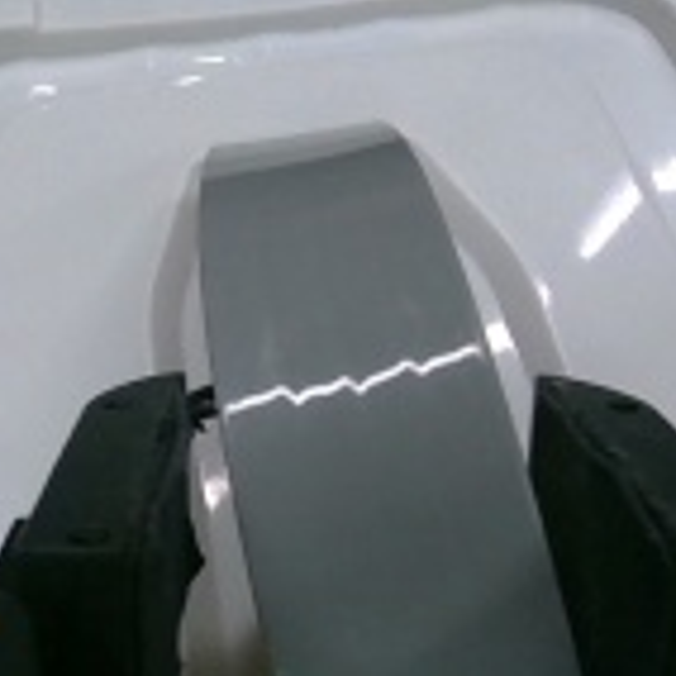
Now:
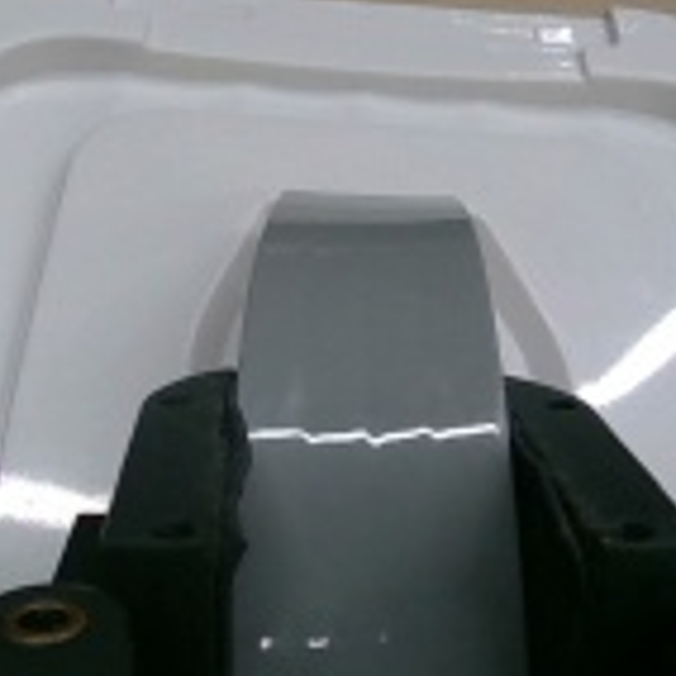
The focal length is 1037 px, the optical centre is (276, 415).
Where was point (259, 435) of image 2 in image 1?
moved
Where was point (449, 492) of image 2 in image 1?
moved
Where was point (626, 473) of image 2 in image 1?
on the gripper
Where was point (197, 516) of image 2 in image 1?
on the gripper
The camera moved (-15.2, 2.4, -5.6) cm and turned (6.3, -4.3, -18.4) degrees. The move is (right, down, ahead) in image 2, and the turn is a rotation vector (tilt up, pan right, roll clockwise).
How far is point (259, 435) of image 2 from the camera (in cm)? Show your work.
Same point in image 1: it moved, so can't triangulate
Depth ≈ 9.3 cm
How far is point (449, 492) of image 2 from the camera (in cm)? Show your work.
Same point in image 1: it moved, so can't triangulate
Depth ≈ 8.9 cm
